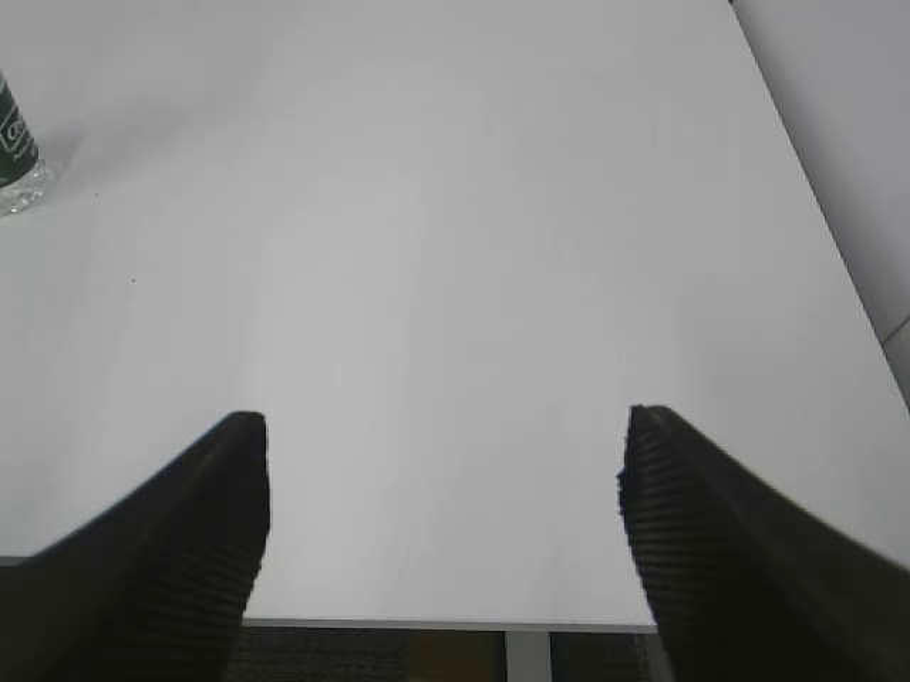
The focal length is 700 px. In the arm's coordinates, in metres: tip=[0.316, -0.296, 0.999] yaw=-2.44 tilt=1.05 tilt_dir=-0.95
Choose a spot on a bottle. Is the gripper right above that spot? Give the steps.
Bottle: at (13, 155)
Where the gripper would land: (372, 678)
Error right in the image ~ -0.228 m
Error up in the image ~ 0.276 m
Image right, in the arm's axes = (cos(yaw), sin(yaw)) = (cos(-2.44), sin(-2.44)) = (-0.764, -0.645)
Image up, in the arm's axes = (-sin(yaw), cos(yaw)) = (0.645, -0.764)
Move = error right * image right + error up * image up = -0.228 * (-0.764, -0.645) + 0.276 * (0.645, -0.764) = (0.352, -0.064) m
New position = tip + move = (0.316, -0.296) + (0.352, -0.064) = (0.668, -0.360) m
Length of the move = sqrt(0.352**2 + (-0.064)**2) = 0.358 m
Lined up (within 0.02 m)? 0.358 >= 0.02, so no
